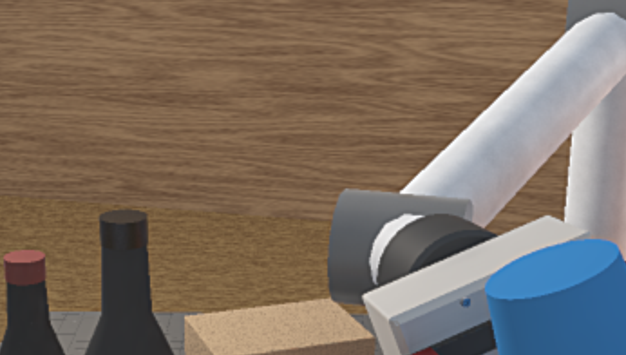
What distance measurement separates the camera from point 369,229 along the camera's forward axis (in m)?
0.744

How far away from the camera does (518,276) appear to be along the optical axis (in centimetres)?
49.9

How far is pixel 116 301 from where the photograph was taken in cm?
74.0

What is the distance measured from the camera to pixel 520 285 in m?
0.488

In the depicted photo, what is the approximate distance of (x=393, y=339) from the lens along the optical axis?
0.588 m
